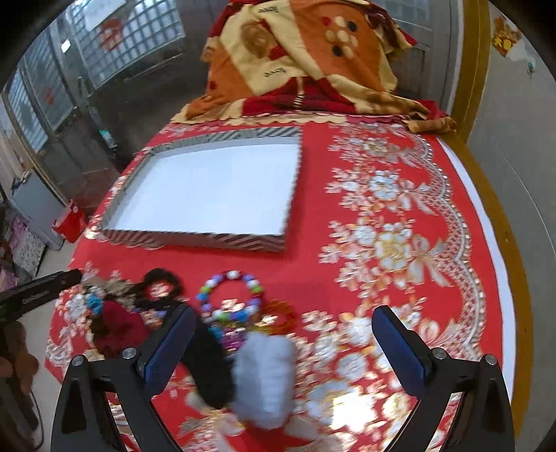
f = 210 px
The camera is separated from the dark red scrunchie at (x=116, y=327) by 18.3cm.
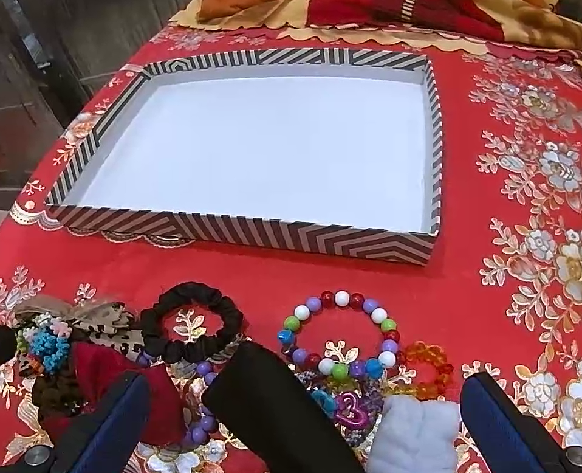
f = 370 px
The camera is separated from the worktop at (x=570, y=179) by 26.9cm.
